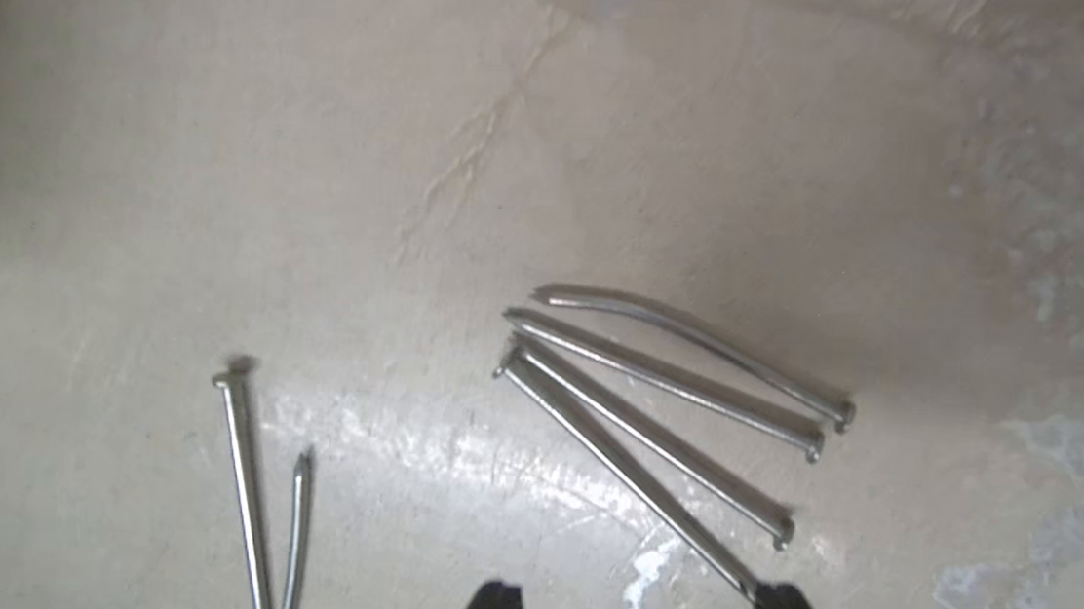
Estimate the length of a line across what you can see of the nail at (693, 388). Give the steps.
Actual size ≈ 7.6 cm
Edges: (512, 308), (822, 445)
Size in the image = √((822 − 512)² + (445 − 308)²) = 339 px
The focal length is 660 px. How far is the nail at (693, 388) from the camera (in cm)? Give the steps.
Distance = focal length × actual size ÷ size in the image = 660 × 7.6 ÷ 339 = 14.8 cm
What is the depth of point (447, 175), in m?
0.15
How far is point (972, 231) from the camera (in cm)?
13.9
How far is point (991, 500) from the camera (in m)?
0.15
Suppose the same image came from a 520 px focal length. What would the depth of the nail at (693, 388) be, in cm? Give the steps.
Distance = focal length × actual size ÷ size in the image = 520 × 7.6 ÷ 339 = 11.7 cm
